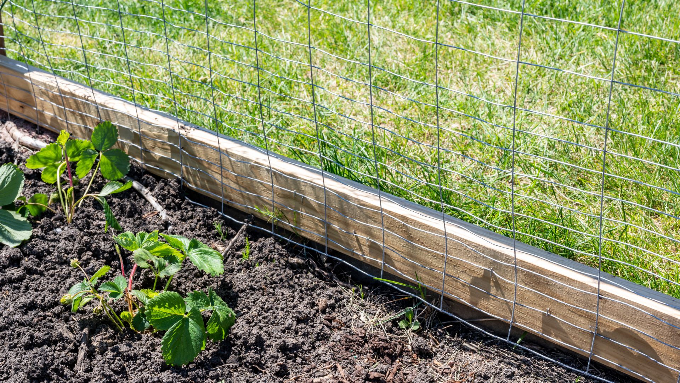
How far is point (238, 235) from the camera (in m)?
2.254
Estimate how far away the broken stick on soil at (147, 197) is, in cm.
241.8
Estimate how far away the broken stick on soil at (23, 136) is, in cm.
277.0
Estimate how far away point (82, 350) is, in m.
1.809
